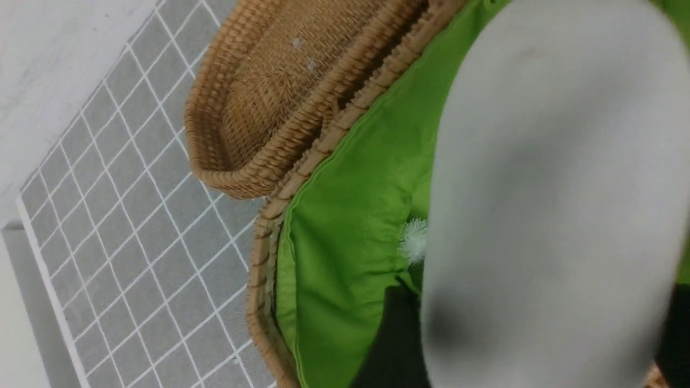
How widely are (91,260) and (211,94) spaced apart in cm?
26.5

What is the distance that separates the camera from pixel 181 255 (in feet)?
1.483

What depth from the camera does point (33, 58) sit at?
0.467 meters

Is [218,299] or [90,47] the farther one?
[90,47]

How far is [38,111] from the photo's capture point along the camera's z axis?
20.59 inches

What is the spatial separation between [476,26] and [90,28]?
1.353 ft

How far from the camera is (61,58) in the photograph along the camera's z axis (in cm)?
48.5

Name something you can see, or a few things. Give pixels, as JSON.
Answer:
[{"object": "radish", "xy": [539, 189]}]

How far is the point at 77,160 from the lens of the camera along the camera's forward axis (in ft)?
1.795

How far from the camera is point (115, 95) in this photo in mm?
518

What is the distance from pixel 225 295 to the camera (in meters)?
0.422

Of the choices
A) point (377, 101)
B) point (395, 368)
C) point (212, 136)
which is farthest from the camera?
point (212, 136)

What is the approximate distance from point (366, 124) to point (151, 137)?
330 millimetres

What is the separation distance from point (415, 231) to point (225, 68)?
0.202 metres

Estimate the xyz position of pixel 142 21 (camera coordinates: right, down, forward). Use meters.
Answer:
(-0.210, -0.183, 0.501)

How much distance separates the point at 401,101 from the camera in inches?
8.87

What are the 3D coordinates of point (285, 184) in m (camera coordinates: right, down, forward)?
(-0.030, -0.008, 0.235)
